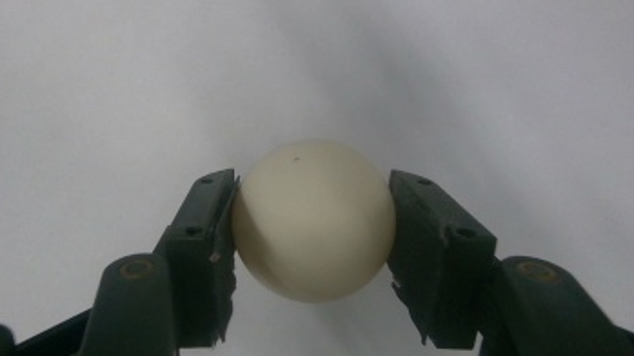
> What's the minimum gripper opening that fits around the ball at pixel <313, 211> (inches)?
1.3 in
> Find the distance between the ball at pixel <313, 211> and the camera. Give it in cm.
7.2 cm
